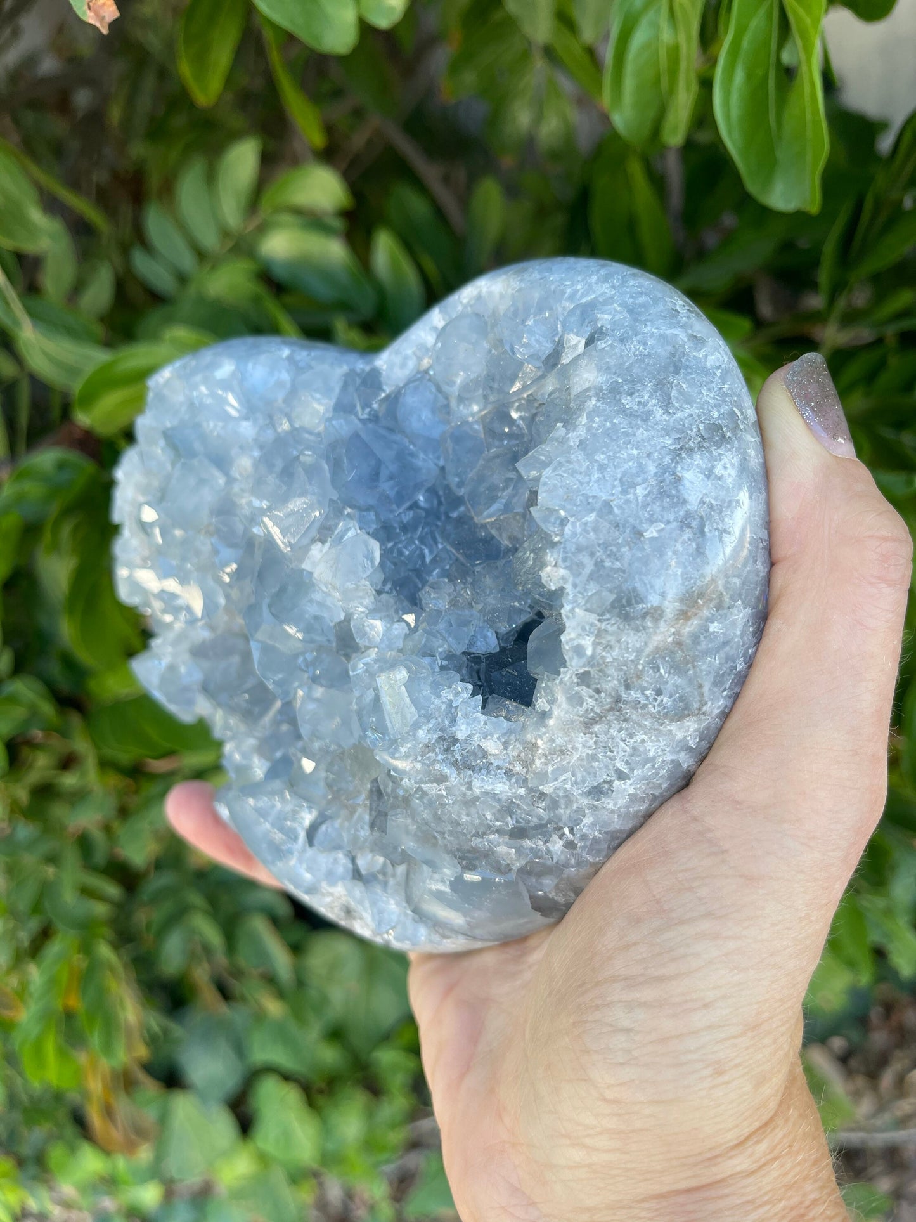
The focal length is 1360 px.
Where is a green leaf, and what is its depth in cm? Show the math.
Location: (628, 210)
Edges: (605, 137), (657, 275)
Span in the image = sqrt((657 - 605)^2 + (275 - 137)^2) = 147 px
Real span: about 3.5 cm
Depth = focal length * real span / span in the image = 1360 * 3.5 / 147 = 32.4 cm
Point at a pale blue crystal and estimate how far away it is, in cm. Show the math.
Location: (452, 591)
Edges: (257, 851), (672, 288)
Span in the image = sqrt((672 - 257)^2 + (851 - 288)^2) = 699 px
Real span: about 12.8 cm
Depth = focal length * real span / span in the image = 1360 * 12.8 / 699 = 24.9 cm
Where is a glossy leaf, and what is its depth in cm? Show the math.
Location: (121, 385)
Edges: (81, 423), (175, 342)
Span in the image = sqrt((175 - 81)^2 + (423 - 342)^2) = 124 px
Real span: about 2.7 cm
Depth = focal length * real span / span in the image = 1360 * 2.7 / 124 = 29.6 cm
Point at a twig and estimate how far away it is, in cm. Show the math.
Location: (424, 172)
Edges: (380, 117), (464, 229)
Span in the image = sqrt((464 - 380)^2 + (229 - 117)^2) = 140 px
Real span: about 4.0 cm
Depth = focal length * real span / span in the image = 1360 * 4.0 / 140 = 38.9 cm
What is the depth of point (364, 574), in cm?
24.6
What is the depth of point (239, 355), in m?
0.28
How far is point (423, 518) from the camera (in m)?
0.26
